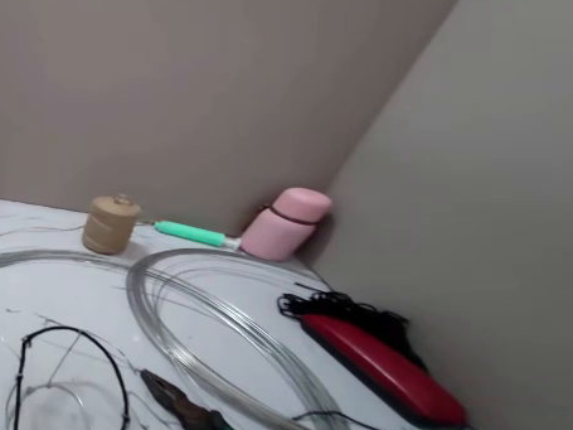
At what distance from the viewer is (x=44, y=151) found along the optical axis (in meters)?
1.043

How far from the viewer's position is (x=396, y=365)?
2.112 feet

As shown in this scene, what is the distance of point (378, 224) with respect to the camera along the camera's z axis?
776 millimetres

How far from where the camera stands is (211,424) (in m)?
0.425

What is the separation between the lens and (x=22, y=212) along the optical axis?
669mm

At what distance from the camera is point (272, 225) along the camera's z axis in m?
0.821

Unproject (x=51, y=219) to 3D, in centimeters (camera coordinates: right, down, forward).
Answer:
(-35.4, 2.8, 68.5)

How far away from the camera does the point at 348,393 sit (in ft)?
1.927

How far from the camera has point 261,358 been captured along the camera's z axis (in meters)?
0.573

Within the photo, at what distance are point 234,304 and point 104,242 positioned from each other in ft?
0.663

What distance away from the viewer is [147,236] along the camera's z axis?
766 millimetres

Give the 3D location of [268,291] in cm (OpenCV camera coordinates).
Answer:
(-1.9, 15.2, 73.6)

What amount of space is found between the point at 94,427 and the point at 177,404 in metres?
0.087

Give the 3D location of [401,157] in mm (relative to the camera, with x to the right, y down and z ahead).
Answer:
(142, -111, 785)
